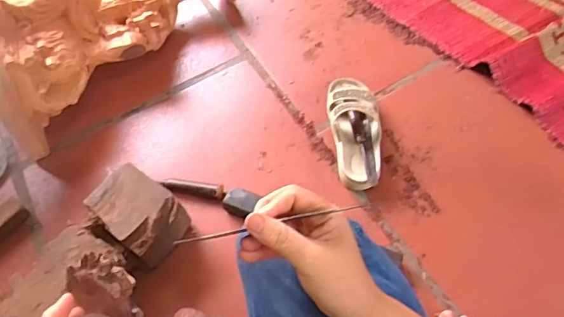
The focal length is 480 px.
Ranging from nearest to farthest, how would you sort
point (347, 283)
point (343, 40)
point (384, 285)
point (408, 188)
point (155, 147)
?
point (347, 283) → point (384, 285) → point (408, 188) → point (155, 147) → point (343, 40)

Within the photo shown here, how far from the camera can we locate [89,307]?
0.38 meters

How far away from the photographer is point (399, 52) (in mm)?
980

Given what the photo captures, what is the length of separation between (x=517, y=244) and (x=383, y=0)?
0.58 metres

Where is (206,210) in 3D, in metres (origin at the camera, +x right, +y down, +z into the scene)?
(-0.129, 0.089, 0.821)

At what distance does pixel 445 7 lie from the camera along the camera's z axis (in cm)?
103.7

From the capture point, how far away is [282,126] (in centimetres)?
91.1

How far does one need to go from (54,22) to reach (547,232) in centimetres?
95.3

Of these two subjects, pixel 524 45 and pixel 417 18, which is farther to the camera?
pixel 417 18

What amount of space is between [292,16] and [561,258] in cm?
70.3

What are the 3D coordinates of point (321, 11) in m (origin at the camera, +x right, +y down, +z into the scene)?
(0.086, -0.325, 1.056)

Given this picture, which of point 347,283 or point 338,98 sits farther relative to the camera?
point 338,98

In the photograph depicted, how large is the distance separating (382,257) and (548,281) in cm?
45.3

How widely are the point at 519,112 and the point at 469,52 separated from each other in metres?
0.17

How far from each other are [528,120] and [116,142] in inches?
30.23

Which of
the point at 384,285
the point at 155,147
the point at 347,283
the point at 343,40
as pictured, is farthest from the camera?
the point at 343,40

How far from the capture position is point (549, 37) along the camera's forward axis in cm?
94.8

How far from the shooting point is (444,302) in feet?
2.36

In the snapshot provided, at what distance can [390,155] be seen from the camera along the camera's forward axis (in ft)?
2.80

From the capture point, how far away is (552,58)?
3.089 ft

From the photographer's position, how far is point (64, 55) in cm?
87.2

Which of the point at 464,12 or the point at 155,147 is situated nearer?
the point at 155,147

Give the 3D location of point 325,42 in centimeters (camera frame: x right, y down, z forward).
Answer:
(9.2, -24.7, 101.1)
